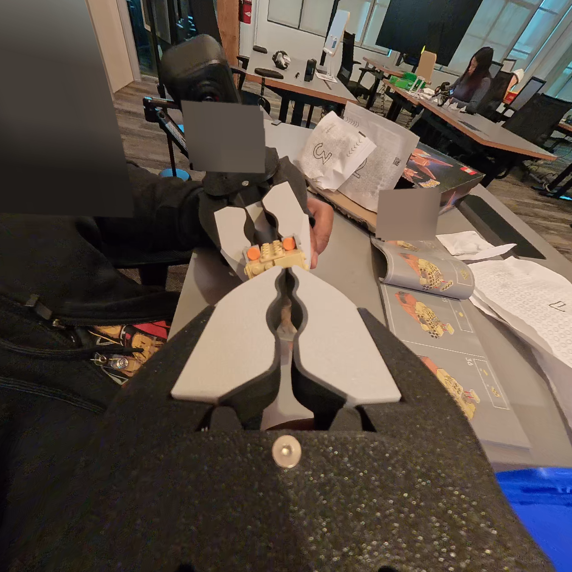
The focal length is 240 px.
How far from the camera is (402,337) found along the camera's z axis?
0.960 feet

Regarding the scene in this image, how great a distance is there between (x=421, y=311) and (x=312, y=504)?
33.6cm

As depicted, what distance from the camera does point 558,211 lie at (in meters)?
3.279

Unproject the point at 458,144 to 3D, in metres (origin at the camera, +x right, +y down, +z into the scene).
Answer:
(1.542, -1.260, 2.144)

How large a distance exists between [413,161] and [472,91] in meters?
3.817

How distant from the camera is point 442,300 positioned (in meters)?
0.347

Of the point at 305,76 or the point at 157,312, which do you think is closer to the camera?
the point at 157,312

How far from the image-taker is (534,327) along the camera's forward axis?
31.6cm

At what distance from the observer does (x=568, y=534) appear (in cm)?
19.5

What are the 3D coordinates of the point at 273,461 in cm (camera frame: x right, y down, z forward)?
(-0.2, 3.5, 4.9)

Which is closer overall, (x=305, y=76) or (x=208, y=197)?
(x=208, y=197)

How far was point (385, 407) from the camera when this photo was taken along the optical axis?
62 millimetres

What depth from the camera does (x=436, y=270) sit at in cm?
33.8

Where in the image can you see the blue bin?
[538, 507]

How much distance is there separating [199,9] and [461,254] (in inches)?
90.70

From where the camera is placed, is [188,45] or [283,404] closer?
[188,45]

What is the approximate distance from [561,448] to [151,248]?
51.6 centimetres

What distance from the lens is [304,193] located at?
19.2cm
